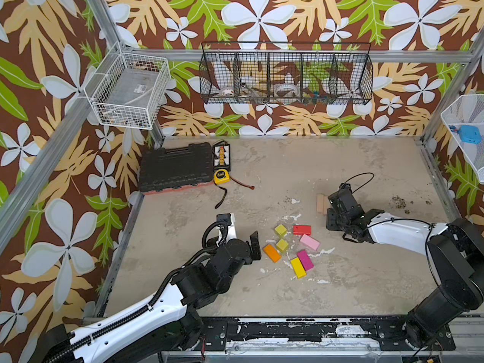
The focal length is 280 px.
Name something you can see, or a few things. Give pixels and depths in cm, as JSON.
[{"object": "pink wood block", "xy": [306, 239], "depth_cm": 92.1}, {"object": "yellow long block", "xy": [298, 268], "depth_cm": 86.7}, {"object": "magenta wood block", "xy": [307, 263], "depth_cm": 87.9}, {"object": "black wire basket", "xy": [248, 73], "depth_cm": 100.0}, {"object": "red wood block", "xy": [296, 230], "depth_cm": 94.5}, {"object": "black and red tool case", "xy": [161, 168], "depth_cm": 107.1}]
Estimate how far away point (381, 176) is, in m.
1.102
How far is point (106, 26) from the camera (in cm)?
85.7
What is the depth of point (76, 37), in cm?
75.0
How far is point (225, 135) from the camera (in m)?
1.269
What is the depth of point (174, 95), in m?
1.094
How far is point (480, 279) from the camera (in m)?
0.460
